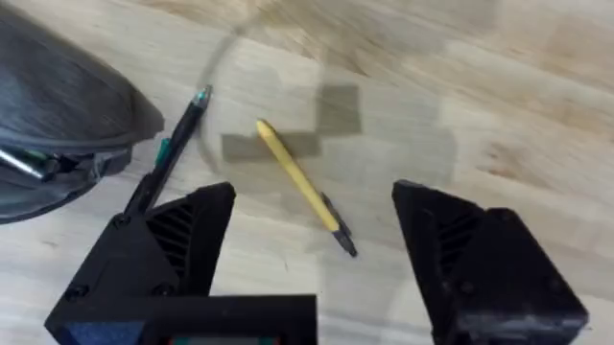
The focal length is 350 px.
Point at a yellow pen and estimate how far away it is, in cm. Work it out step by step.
Pixel: (318, 200)
Opposite edges: (259, 120), (356, 253)
Apparent size = √((356 - 259)² + (253 - 120)²) = 165 px
Real size ≈ 14.4 cm
Distance = focal length × real size / apparent size = 350 × 14.4 / 165 = 30.5 cm
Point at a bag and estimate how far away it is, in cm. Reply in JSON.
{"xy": [73, 109], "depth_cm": 20.5}
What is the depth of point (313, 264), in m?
0.323
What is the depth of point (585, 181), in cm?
31.0
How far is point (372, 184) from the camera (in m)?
0.300
